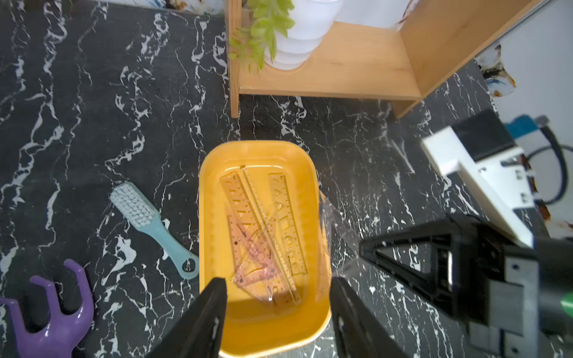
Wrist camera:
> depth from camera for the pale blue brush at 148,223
27.9 cm
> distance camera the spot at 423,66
36.4 cm
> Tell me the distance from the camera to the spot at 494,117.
15.0 cm
